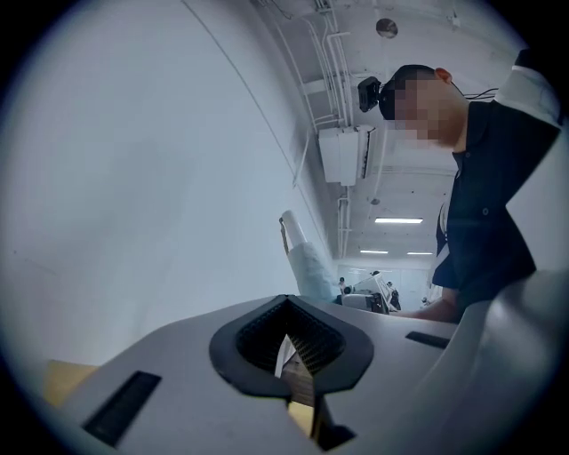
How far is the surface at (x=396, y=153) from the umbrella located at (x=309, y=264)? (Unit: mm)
3029 millimeters
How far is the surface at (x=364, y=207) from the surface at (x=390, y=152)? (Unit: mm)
2241 millimeters
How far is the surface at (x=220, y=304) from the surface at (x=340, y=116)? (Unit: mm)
2262 millimeters
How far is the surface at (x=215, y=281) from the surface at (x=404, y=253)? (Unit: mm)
7916 millimeters
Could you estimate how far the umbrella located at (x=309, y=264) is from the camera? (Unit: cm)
23.6 centimeters
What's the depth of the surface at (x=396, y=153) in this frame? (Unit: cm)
189.1 centimeters
